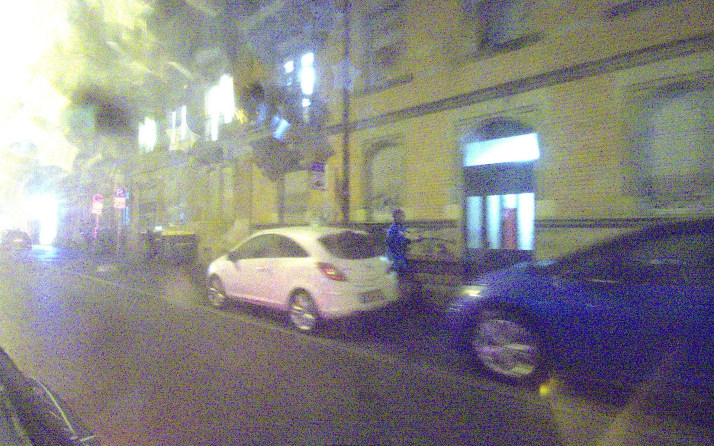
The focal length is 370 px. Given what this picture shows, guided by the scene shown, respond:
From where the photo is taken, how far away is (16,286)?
10.2 m

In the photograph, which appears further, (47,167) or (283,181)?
(47,167)

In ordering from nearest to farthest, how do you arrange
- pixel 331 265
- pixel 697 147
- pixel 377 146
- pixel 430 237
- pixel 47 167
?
pixel 331 265 → pixel 697 147 → pixel 430 237 → pixel 377 146 → pixel 47 167

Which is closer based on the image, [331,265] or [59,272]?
[331,265]

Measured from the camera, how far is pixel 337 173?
33.3 feet

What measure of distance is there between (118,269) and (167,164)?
18.9 feet

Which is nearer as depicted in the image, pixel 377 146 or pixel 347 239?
pixel 347 239

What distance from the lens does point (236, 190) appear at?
13546mm

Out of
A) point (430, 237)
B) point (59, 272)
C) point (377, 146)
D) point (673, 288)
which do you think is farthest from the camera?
point (59, 272)

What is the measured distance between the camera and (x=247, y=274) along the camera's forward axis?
5.98m

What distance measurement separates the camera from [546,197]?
6858 mm

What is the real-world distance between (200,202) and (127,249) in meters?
8.56

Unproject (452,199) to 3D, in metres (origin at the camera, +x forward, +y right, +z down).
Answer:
(8.09, 2.21, -0.48)

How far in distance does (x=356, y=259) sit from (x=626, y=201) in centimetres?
459

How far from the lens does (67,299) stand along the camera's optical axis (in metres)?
8.01

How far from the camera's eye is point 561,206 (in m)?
6.67

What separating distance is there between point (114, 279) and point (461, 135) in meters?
10.7

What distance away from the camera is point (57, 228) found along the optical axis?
32284mm

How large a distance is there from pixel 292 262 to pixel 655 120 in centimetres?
621

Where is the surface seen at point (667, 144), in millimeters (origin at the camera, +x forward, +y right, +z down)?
(5908, 5026, -1200)

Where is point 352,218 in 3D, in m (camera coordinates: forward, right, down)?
(9.95, 0.02, -0.08)

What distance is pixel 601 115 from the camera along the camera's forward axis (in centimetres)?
630

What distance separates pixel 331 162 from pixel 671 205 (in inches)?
284
